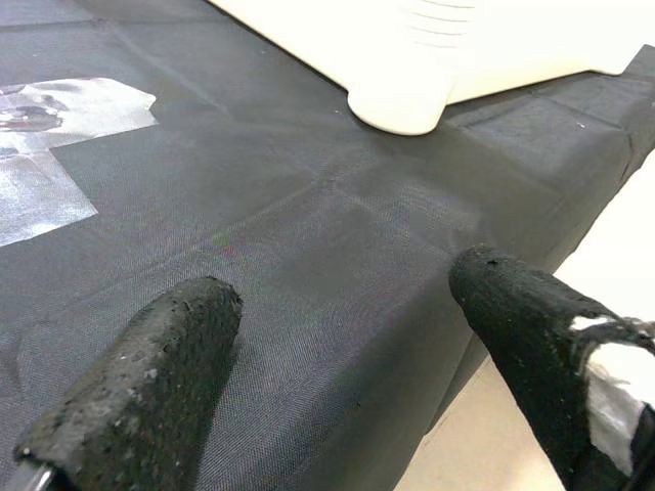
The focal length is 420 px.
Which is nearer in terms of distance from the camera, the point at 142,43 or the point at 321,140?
the point at 321,140

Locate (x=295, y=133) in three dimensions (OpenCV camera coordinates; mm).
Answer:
(-17, -57, 210)

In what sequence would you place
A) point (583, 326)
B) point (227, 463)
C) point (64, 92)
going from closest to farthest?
point (583, 326) < point (227, 463) < point (64, 92)

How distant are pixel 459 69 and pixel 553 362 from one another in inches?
8.19

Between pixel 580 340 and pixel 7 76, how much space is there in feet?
0.842

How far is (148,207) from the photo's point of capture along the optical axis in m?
0.152

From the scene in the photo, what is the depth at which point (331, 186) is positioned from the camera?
18.4cm

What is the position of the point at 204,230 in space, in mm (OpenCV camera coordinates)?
(-45, -5, 149)

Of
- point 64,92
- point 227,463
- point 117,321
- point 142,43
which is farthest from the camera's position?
point 142,43

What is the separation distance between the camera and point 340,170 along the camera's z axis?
0.194m

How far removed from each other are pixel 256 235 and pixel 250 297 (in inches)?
1.14

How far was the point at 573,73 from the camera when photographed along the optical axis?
38.0 cm

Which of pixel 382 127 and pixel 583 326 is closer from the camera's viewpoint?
pixel 583 326

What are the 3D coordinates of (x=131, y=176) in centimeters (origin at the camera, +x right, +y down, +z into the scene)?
(-7.8, -2.7, 16.3)

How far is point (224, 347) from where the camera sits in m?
0.095

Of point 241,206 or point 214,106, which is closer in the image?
point 241,206

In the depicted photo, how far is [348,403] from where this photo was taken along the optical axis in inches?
4.54

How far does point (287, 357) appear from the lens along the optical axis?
0.390 ft

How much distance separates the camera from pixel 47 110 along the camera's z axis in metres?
0.186

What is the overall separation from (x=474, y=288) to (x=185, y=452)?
0.067 metres

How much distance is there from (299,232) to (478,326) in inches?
3.12

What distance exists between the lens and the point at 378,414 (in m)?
0.119

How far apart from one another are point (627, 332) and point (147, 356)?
0.242 ft
